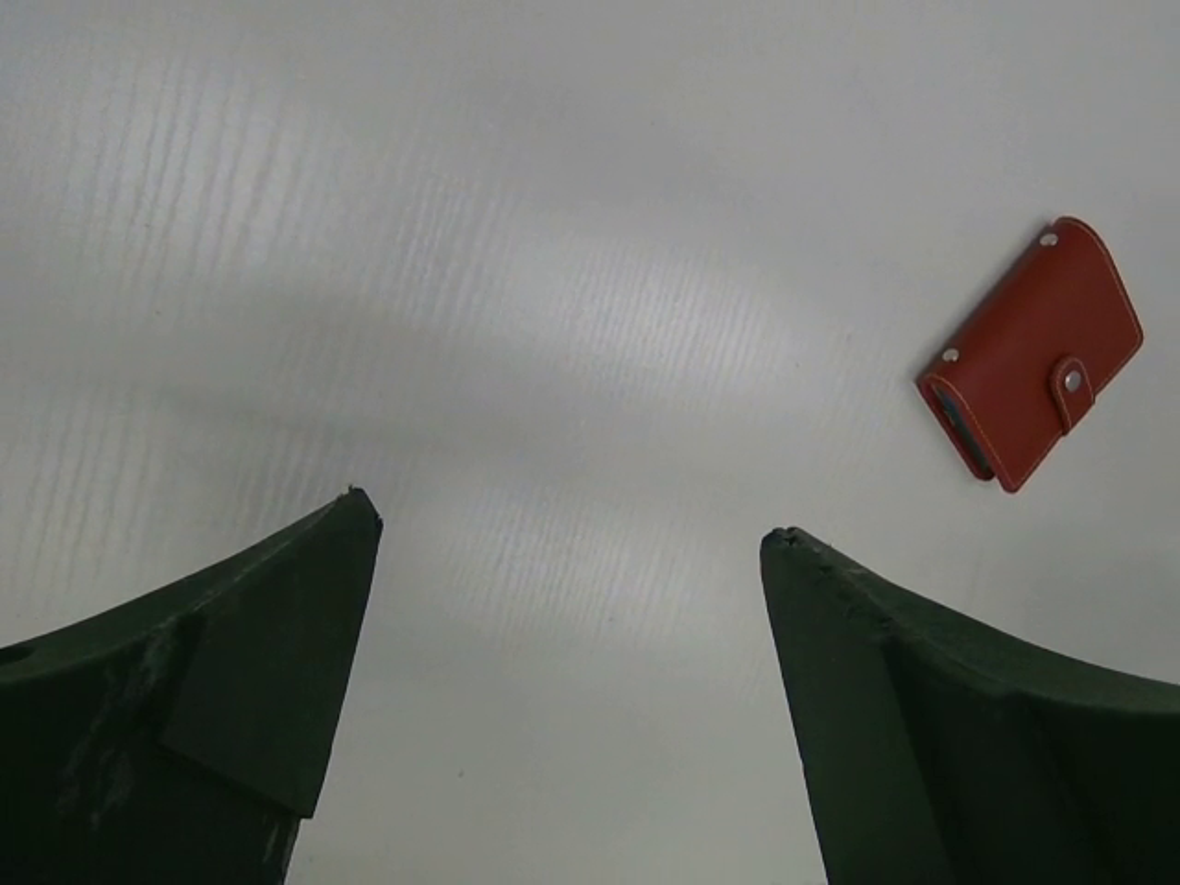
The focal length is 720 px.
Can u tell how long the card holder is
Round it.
About 11 cm, I think.
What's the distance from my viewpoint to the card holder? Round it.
Close to 32 cm.
